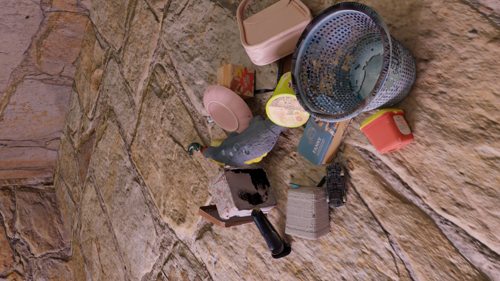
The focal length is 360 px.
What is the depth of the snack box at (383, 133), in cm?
75.5
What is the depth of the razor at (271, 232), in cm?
99.6
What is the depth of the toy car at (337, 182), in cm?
88.2
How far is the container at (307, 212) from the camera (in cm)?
90.5
